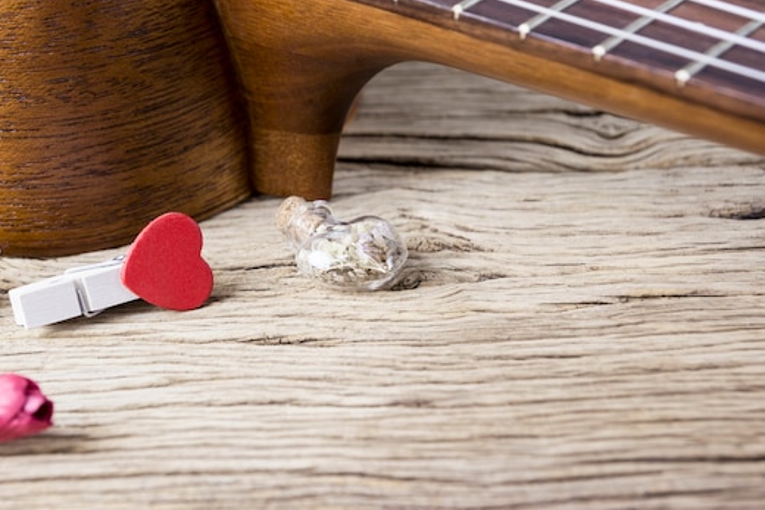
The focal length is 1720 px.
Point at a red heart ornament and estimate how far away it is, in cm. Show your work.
Location: (168, 263)
Endpoints: (162, 215), (175, 309)
Span in the image = √((175 - 162)² + (309 - 215)²) = 95 px
Real span ≈ 1.9 cm
Depth = focal length × real span / span in the image = 1720 × 1.9 / 95 = 34.4 cm
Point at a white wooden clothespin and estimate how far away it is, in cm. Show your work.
Location: (125, 278)
Endpoints: (13, 312), (200, 255)
Span in the image = √((200 - 13)² + (312 - 255)²) = 195 px
Real span ≈ 3.9 cm
Depth = focal length × real span / span in the image = 1720 × 3.9 / 195 = 34.4 cm
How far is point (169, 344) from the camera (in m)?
0.338
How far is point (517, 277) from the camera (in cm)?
35.2
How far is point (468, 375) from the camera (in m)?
0.325
